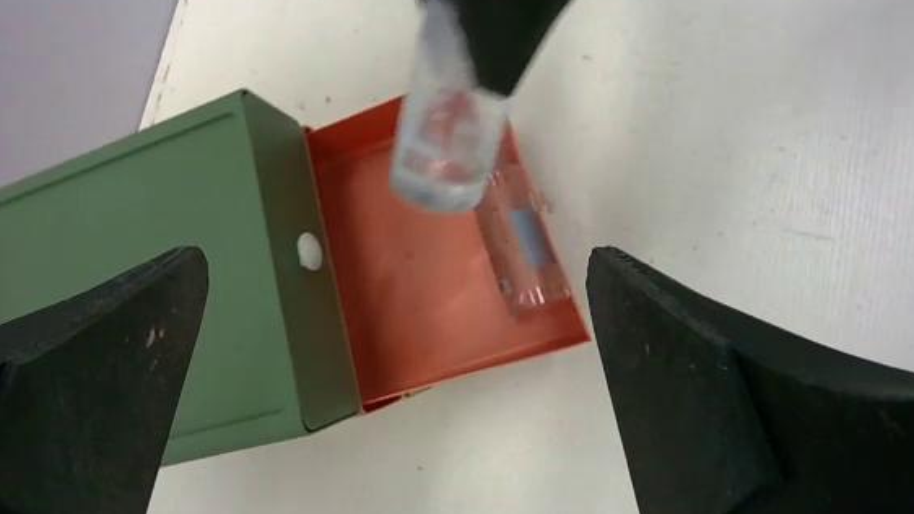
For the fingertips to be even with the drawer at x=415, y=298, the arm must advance 15 centimetres.
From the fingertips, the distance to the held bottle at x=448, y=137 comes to 7 centimetres.
